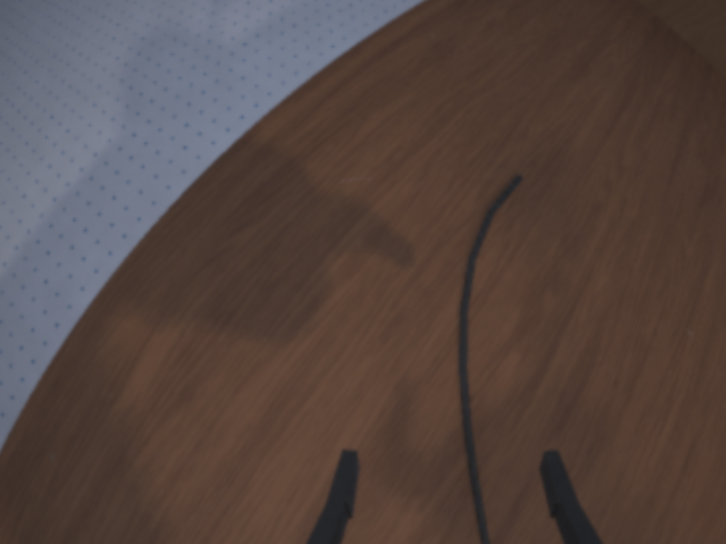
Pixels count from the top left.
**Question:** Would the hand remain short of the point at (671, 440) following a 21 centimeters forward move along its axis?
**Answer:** No

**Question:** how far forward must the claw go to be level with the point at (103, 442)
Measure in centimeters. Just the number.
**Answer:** 2.6

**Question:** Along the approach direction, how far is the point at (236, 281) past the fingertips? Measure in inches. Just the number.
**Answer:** 4.0

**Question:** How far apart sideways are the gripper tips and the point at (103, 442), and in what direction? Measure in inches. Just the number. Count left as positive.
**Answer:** 7.1

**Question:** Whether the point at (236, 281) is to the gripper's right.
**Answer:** No

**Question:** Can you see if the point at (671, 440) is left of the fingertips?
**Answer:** No

